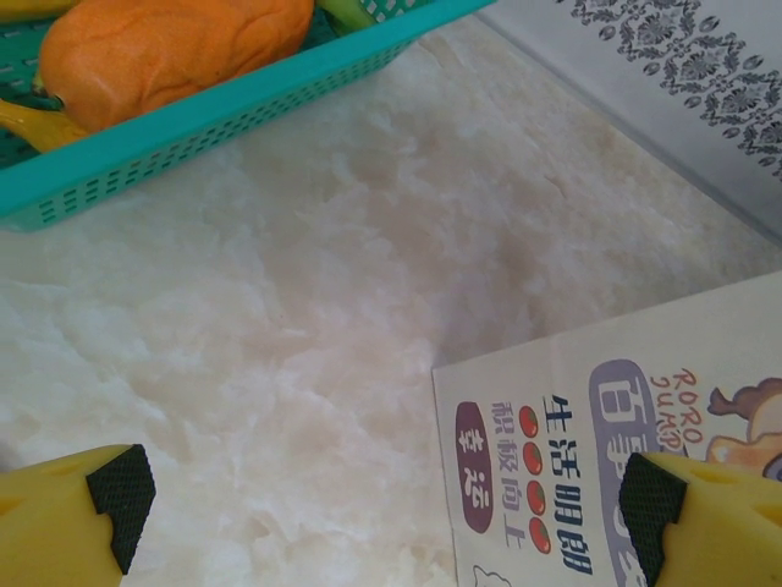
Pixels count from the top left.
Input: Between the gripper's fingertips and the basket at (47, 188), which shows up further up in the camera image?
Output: In the camera image, the basket at (47, 188) appears further up.
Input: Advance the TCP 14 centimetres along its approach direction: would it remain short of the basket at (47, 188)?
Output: no
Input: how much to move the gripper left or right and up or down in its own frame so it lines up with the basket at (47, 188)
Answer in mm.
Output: Shift 111 millimetres left and 36 millimetres up.
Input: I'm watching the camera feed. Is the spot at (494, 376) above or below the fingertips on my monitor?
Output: In the camera image, the spot at (494, 376) is above the fingertips.
